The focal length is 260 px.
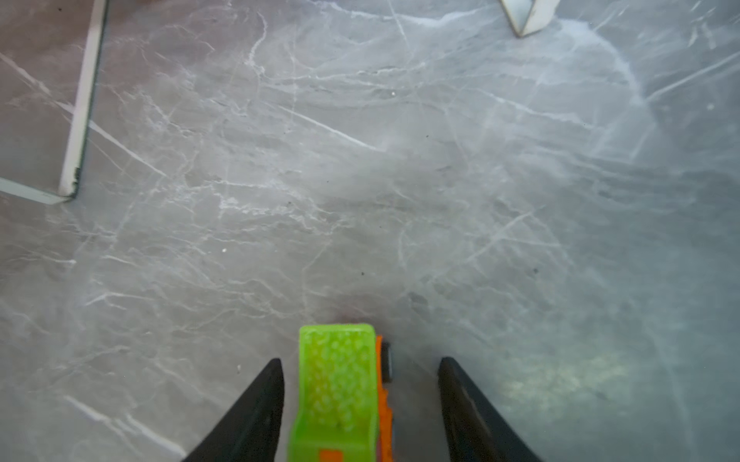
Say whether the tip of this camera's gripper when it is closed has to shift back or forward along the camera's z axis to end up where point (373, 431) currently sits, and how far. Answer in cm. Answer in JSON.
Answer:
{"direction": "back", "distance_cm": 1.8}

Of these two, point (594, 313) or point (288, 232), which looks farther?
point (288, 232)

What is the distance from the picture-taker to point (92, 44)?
0.664 ft

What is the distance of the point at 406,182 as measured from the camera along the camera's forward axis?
0.121 meters

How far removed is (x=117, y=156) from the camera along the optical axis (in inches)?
6.55

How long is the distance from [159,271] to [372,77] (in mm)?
149

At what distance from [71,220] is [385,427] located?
8.30 inches

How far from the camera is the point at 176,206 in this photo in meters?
0.146

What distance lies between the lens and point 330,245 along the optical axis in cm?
12.1

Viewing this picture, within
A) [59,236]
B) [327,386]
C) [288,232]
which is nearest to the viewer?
[327,386]

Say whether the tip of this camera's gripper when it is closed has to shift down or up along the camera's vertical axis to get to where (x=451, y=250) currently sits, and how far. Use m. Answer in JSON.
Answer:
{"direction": "up", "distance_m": 0.040}

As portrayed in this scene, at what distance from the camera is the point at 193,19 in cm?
18.7

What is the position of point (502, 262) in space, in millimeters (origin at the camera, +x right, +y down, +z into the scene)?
(57, 15, 104)

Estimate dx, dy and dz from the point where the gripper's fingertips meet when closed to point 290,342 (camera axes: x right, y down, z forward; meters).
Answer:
(-0.030, -0.002, 0.019)

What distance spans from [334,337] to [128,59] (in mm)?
244

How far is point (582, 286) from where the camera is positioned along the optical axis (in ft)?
0.316

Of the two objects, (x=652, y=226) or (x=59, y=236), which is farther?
(x=59, y=236)

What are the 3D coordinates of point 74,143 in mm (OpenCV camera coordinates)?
(-194, -51, 175)

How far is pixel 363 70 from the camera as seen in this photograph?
143 millimetres

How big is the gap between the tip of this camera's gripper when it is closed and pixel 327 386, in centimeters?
1.7

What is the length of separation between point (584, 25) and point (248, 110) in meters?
0.177

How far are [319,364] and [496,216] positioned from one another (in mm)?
87

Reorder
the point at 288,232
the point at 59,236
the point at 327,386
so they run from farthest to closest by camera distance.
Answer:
the point at 59,236, the point at 288,232, the point at 327,386

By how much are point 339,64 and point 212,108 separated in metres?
0.082

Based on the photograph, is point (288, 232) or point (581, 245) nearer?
point (581, 245)

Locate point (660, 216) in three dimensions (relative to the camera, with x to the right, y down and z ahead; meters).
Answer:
(0.112, -0.002, 0.097)

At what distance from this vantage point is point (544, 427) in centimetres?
8.8
